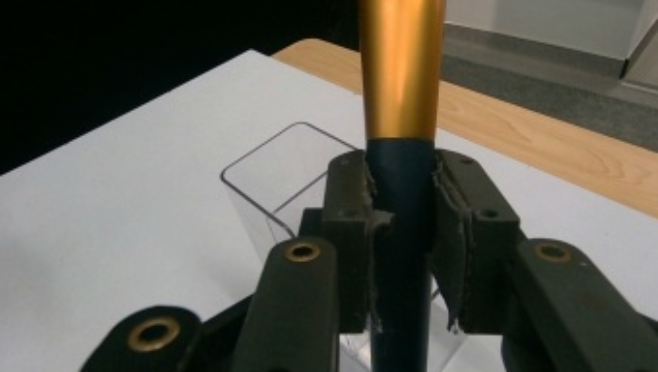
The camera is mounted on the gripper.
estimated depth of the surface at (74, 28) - 28.8 inches
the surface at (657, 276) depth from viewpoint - 9.9 inches
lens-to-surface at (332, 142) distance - 9.4 inches
